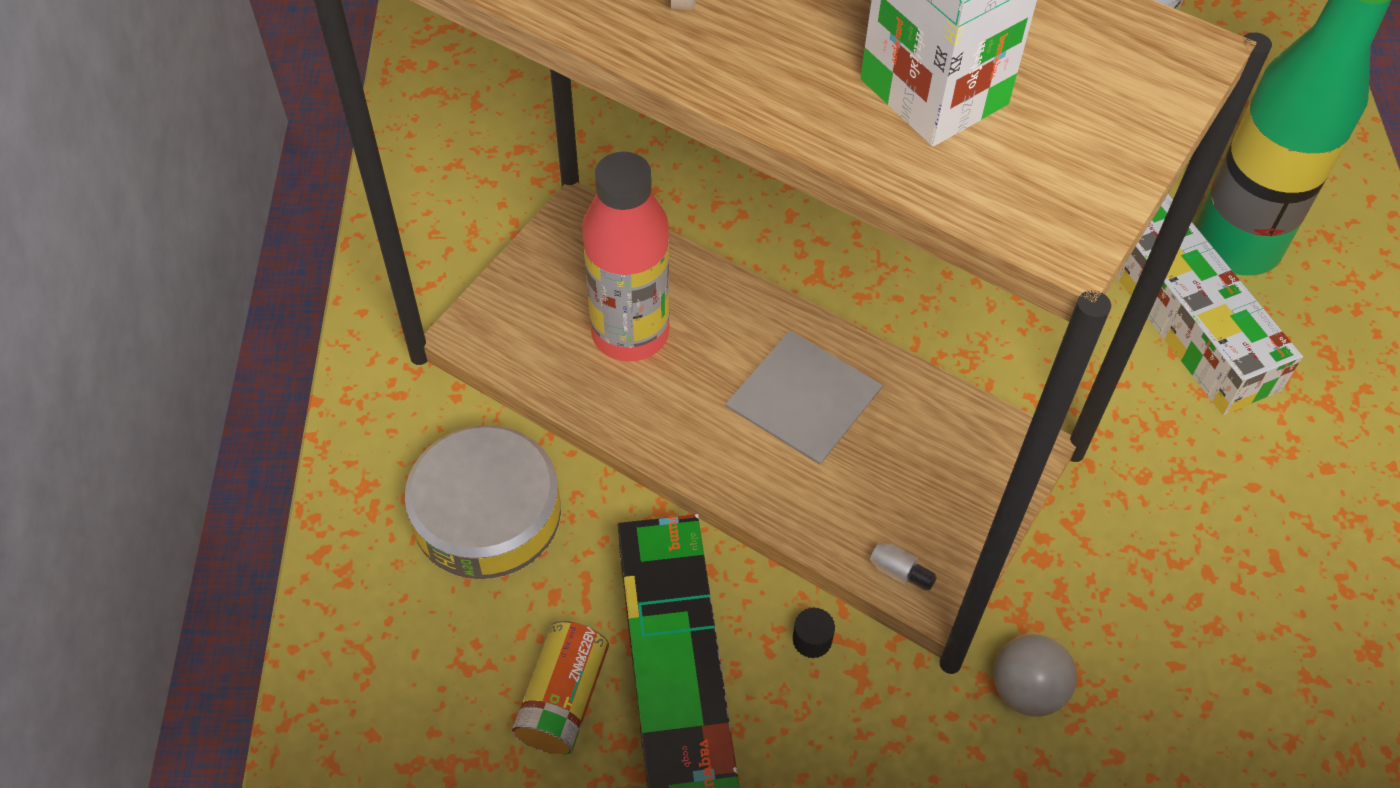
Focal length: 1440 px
Input: Between the spot at pixel (718, 489) and the plug at (901, 566), how far is it, in inches? Tell me briefly.
Output: The distance from the plug at (901, 566) to the spot at pixel (718, 489) is 4.5 in.
Input: Between the ball at (1035, 675) and the tile at (804, 397), how far is it, in inches? Tell me briefly.
Output: The distance from the tile at (804, 397) to the ball at (1035, 675) is 8.5 in.
Input: Between the spot at pixel (1010, 246) and the battery at (561, 688), how far is it, in inches? Tell me briefly.
Output: The distance from the battery at (561, 688) to the spot at pixel (1010, 246) is 13.7 in.
Input: Between the spot at pixel (10, 444) and the spot at pixel (497, 150), how far is it, in inches? Tell me briefly.
Output: The distance from the spot at pixel (497, 150) to the spot at pixel (10, 444) is 19.4 in.
Input: Between the spot at pixel (273, 421) and the spot at pixel (1299, 654), how far is it, in inches? Tell me briefly.
Output: The distance from the spot at pixel (1299, 654) to the spot at pixel (273, 421) is 48.7 in.
